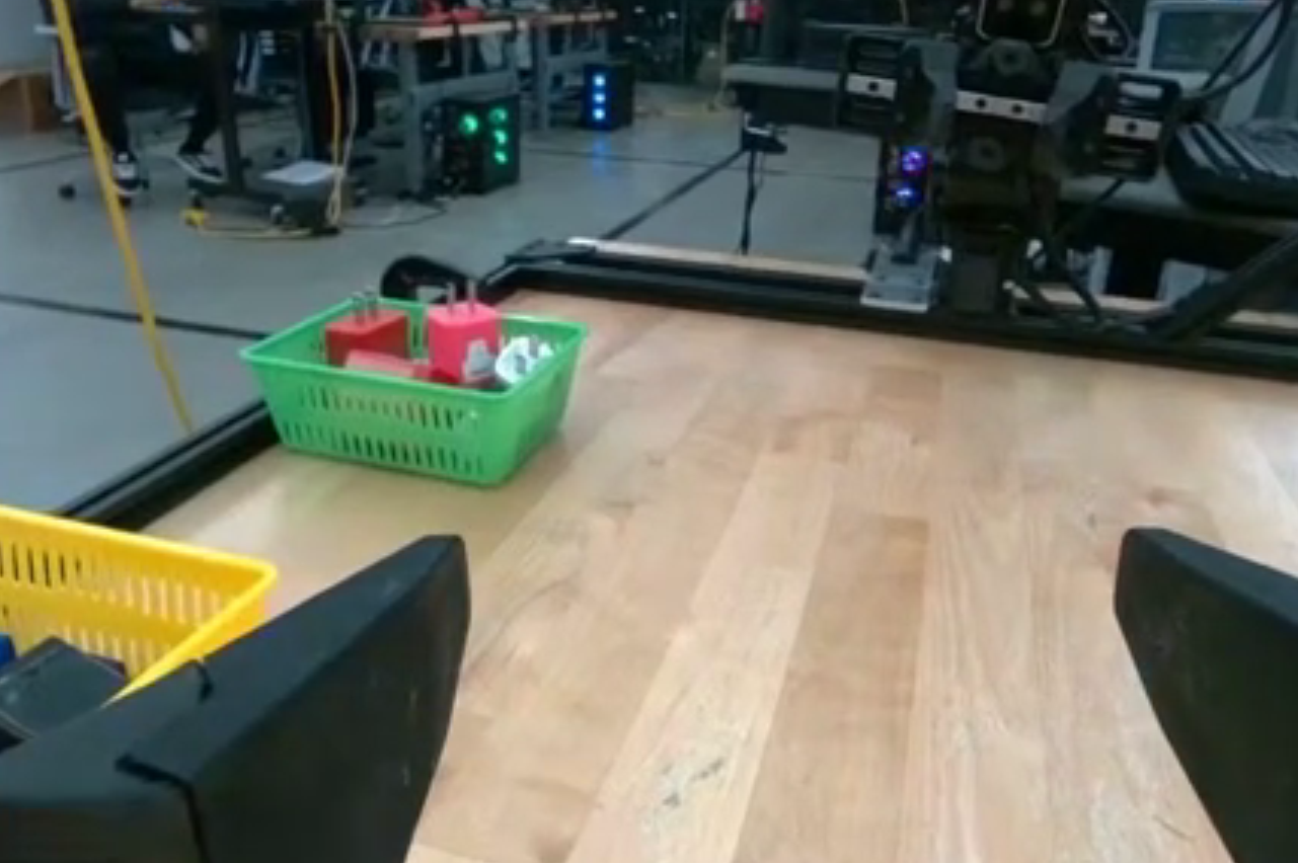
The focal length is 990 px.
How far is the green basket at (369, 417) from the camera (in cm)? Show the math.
Real size ≈ 15.7 cm
Edges: (260, 384), (564, 405)
Size in the image = √((564 - 260)² + (405 - 384)²) = 305 px
Distance = focal length × real size / size in the image = 990 × 15.7 / 305 = 51.0 cm
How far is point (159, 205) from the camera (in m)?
4.525
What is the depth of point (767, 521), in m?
0.484
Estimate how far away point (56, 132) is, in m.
5.636
